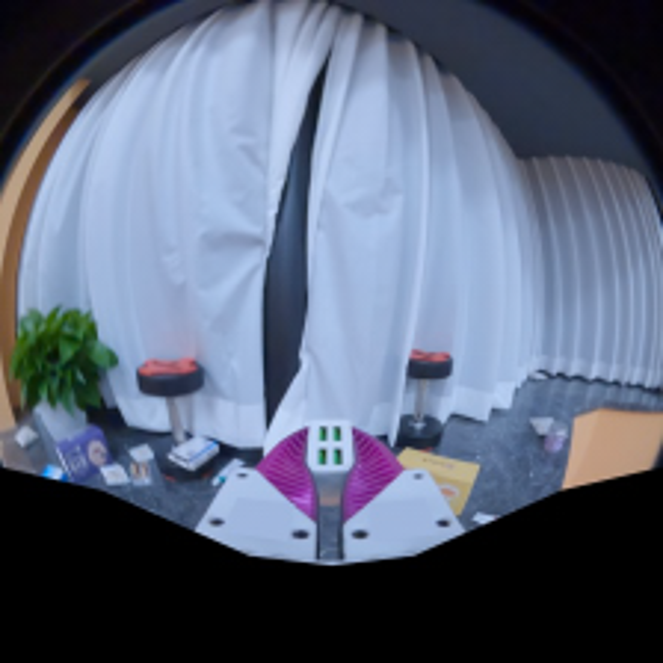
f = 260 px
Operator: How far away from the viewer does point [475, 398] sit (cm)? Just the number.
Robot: 79.9
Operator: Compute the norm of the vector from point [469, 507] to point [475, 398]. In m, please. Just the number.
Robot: 0.492
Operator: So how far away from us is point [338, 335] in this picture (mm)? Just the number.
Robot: 543
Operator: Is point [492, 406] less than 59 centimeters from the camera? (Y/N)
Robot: N
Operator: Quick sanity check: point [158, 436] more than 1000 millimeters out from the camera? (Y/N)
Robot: N
